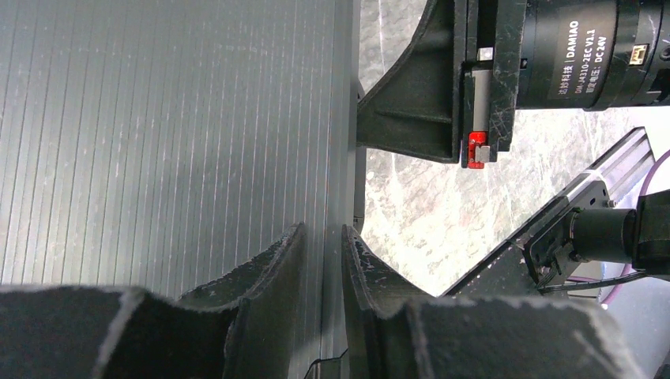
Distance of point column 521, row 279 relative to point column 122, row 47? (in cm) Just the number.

41.7

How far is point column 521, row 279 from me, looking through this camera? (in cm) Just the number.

38.2

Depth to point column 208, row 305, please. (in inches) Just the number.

2.5

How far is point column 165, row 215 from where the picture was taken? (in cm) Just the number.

12.8

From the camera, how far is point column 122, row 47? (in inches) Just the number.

4.9

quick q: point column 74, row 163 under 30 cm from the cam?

yes

